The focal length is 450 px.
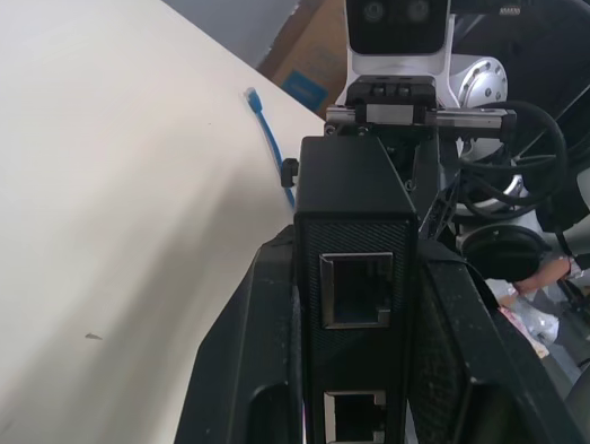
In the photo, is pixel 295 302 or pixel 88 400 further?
pixel 88 400

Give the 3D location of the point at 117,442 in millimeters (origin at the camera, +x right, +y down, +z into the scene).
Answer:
(-74, 92, 191)

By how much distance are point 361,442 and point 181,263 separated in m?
0.221

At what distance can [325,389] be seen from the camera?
0.081 meters

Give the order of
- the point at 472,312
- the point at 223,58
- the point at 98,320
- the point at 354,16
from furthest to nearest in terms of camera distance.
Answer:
the point at 223,58 > the point at 98,320 > the point at 354,16 > the point at 472,312

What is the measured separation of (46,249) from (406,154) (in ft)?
0.625

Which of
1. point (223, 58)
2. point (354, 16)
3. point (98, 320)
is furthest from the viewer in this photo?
point (223, 58)

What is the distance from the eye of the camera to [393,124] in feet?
0.560

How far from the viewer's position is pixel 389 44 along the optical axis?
0.554 feet

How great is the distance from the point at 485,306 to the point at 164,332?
0.669 ft

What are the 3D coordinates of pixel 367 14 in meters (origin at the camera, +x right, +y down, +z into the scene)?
(0.027, -0.078, 0.162)

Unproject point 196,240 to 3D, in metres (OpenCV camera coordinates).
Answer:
(-0.068, 0.012, 0.313)

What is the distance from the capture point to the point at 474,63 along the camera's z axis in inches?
10.06

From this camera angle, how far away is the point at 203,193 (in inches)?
14.15

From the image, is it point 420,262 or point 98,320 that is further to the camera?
point 98,320

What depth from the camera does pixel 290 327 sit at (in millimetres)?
65

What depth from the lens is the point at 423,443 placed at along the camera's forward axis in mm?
72

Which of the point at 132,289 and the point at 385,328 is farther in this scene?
the point at 132,289

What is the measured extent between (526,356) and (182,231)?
0.274m

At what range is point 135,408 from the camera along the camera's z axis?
0.205 m

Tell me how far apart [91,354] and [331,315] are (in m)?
0.173

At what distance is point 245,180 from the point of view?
41.6 cm
